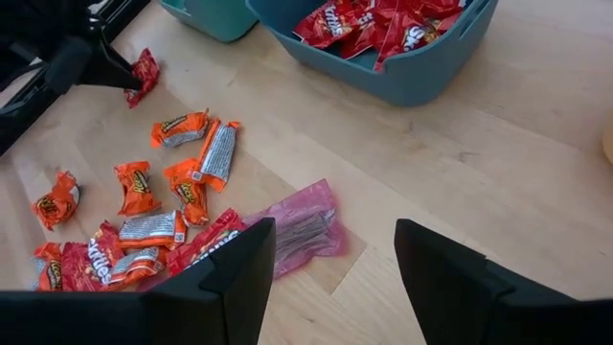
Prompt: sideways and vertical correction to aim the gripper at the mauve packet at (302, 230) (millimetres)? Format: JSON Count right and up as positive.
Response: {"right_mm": -16, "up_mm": -78}

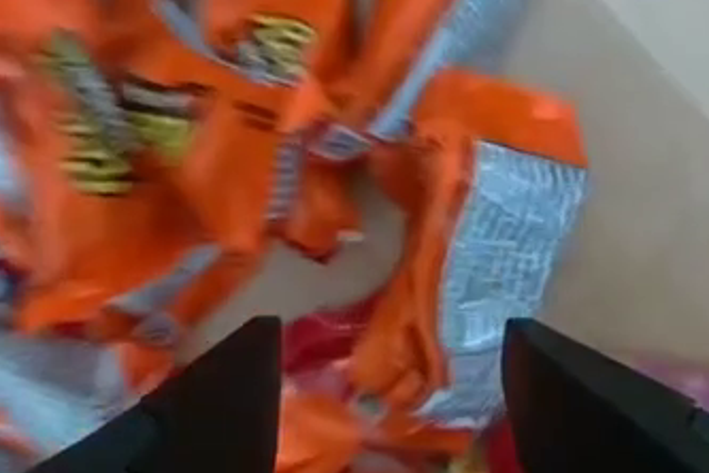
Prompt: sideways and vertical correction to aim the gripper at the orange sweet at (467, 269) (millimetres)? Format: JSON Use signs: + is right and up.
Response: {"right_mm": 14, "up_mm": 2}

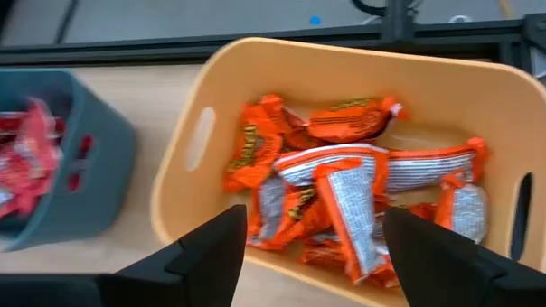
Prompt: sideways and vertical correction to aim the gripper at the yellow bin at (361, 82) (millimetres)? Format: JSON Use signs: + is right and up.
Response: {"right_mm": 36, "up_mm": 38}

